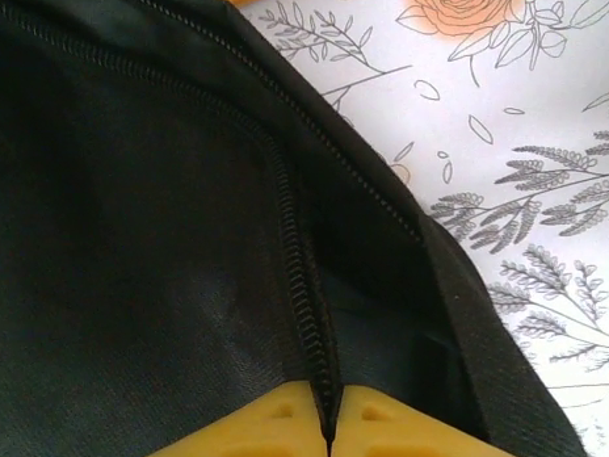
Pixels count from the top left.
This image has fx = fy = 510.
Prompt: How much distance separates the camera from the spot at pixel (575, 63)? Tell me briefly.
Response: Looks like 18.2 cm.

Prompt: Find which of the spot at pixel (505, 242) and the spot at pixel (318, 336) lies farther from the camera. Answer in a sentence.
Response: The more distant is the spot at pixel (505, 242).

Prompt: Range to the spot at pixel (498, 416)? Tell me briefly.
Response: Roughly 8.6 cm.

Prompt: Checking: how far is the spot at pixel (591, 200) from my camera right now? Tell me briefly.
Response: Estimated at 18.3 cm.

